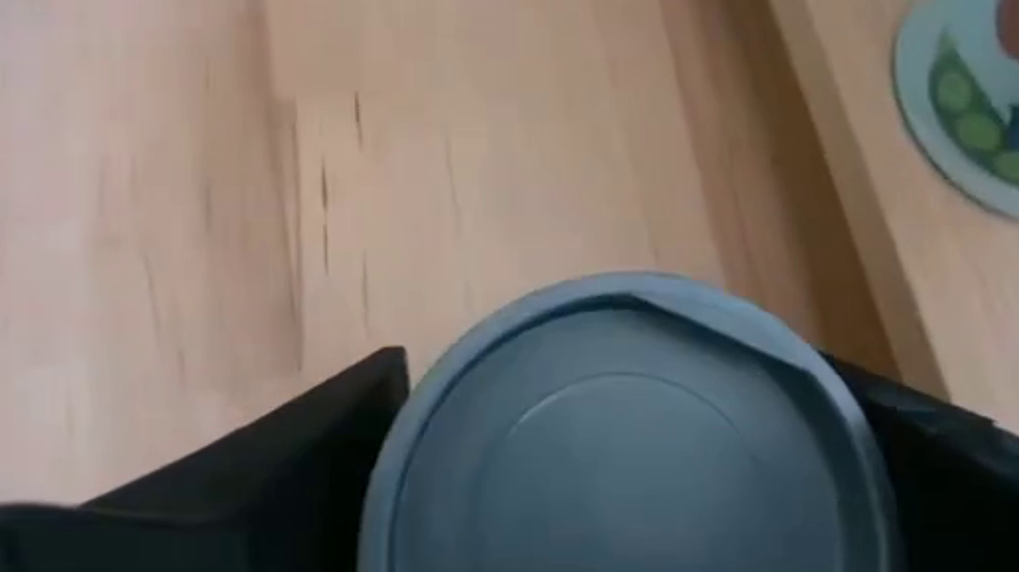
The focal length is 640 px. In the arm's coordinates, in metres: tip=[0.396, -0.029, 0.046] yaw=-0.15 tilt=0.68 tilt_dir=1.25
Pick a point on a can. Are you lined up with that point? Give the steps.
Can: at (623, 444)
Where the gripper would land if lowered vertically: (606, 367)
Gap right in the picture ~ -0.005 m, ignoring height (the point only appears right of the landing spot because of the viewpoint)
Gap up in the picture ~ -0.014 m
Picture right, in the arm's axes = (cos(yaw), sin(yaw)) = (cos(-0.15), sin(-0.15)) = (0.989, -0.149)
Picture up, in the arm's axes = (-sin(yaw), cos(yaw)) = (0.149, 0.989)
Move = gap right * picture right + gap up * picture up = -0.005 * (0.989, -0.149) + (-0.014) * (0.149, 0.989) = (-0.007, -0.013) m
Goal = tip + move = (0.396, -0.029) + (-0.007, -0.013) = (0.389, -0.042) m
Length of the move = sqrt((-0.007)**2 + (-0.013)**2) = 0.015 m
Lined up (within 0.02 m)? 0.015 < 0.02, so yes
